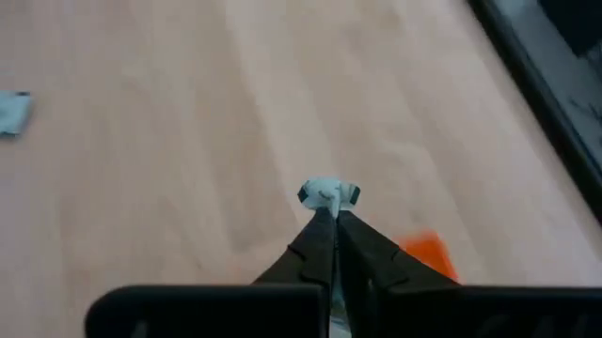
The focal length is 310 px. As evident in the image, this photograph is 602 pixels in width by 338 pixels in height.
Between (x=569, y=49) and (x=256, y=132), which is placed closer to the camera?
(x=256, y=132)

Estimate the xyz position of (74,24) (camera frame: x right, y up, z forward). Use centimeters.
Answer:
(-17.0, 10.8, 22.5)

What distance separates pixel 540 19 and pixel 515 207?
243.2 cm

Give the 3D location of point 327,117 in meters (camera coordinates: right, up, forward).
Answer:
(0.021, 0.044, 0.257)

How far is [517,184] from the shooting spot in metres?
0.290

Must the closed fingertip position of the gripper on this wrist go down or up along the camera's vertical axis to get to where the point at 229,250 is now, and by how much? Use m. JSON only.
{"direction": "down", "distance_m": 0.034}

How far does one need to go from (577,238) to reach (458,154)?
14.0cm

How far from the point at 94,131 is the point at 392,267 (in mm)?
215

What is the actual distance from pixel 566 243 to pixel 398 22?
27.3 centimetres

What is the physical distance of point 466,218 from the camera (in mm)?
260

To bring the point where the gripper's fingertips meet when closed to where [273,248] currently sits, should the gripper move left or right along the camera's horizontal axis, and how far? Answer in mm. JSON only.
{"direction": "left", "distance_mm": 30}

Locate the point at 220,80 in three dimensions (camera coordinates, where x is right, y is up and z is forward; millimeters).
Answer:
(-65, 72, 242)

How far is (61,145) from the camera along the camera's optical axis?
0.194m

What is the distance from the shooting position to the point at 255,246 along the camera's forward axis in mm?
205

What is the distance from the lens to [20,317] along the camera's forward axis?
16.0 cm

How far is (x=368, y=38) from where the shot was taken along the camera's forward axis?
0.304m

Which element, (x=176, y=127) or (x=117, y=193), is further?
(x=176, y=127)

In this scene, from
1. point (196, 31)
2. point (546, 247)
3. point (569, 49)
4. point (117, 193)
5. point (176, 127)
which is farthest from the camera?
point (569, 49)

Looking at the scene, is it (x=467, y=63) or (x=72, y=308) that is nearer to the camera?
(x=72, y=308)

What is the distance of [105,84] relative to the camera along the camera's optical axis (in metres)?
0.215

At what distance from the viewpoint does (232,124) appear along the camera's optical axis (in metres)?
0.232

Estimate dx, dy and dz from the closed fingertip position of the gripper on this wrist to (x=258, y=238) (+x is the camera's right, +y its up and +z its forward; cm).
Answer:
(-4.1, -2.8, 9.8)

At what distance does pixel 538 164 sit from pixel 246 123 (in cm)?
29.4

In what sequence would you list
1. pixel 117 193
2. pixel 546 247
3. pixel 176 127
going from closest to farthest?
pixel 117 193, pixel 176 127, pixel 546 247

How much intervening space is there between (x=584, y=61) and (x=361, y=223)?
8.915ft

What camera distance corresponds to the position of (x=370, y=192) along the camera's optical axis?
24.3 centimetres

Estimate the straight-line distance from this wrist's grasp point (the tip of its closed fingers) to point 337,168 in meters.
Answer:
0.136
